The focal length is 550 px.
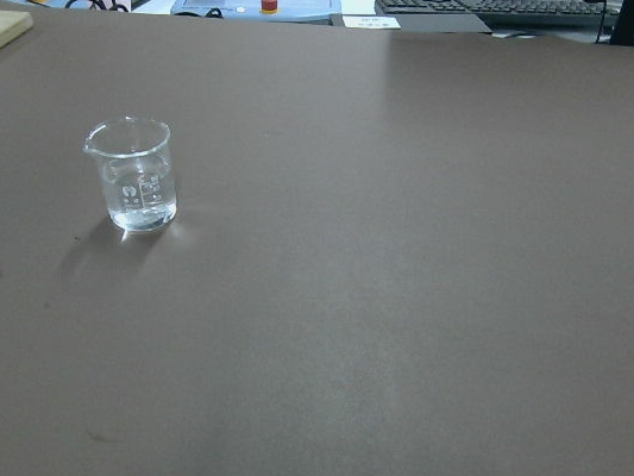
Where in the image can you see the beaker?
[137, 174]

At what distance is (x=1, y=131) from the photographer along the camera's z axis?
1.486ft

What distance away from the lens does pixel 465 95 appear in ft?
1.786

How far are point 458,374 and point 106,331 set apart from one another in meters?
0.186

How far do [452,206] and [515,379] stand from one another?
149 millimetres

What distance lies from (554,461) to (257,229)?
0.706 feet

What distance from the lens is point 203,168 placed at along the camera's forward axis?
42.2cm

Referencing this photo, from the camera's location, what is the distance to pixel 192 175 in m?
0.414

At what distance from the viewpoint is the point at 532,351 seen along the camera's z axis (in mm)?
296

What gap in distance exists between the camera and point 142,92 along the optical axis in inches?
20.51

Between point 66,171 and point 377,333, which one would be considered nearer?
point 377,333

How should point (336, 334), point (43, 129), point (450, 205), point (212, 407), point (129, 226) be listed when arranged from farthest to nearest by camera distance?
point (43, 129), point (450, 205), point (129, 226), point (336, 334), point (212, 407)

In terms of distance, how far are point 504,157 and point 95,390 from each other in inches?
13.81

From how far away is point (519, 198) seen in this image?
16.12 inches

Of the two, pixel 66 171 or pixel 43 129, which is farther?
pixel 43 129

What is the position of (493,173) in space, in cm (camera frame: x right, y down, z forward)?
(13.7, -5.1, 43.5)

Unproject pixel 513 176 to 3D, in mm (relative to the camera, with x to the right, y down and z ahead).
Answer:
(152, -48, 431)

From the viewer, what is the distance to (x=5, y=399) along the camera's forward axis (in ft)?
0.843
